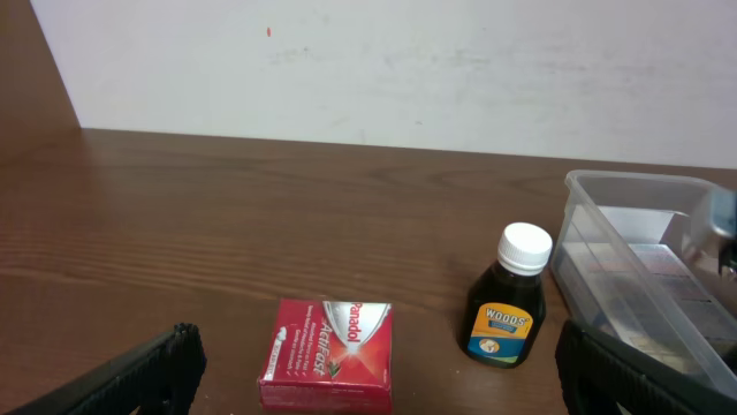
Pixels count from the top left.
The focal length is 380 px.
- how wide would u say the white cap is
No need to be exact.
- 29 mm
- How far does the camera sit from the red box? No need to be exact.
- 238 mm
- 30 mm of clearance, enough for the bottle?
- no
